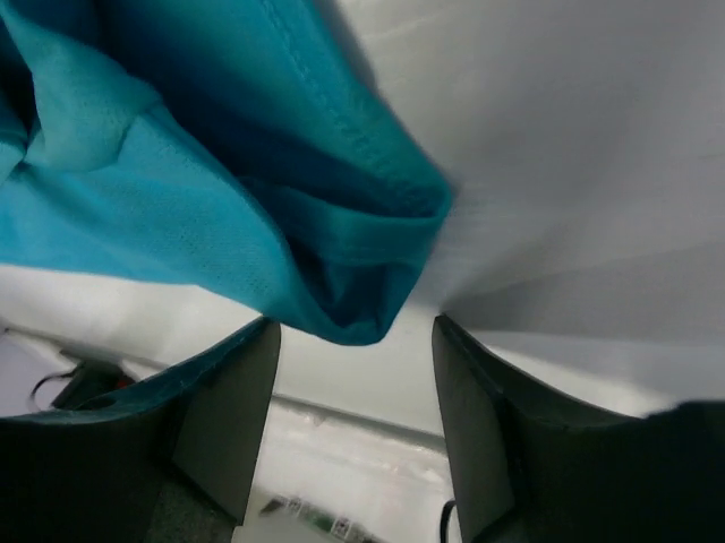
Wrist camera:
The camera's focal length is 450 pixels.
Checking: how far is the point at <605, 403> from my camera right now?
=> 144 millimeters.
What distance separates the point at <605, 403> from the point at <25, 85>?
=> 191 millimeters.
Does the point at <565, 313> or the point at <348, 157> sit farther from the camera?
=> The point at <565, 313>.
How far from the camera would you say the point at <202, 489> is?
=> 83 millimeters.
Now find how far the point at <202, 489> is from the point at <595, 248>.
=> 95 millimeters.
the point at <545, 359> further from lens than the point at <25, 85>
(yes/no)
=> Yes.
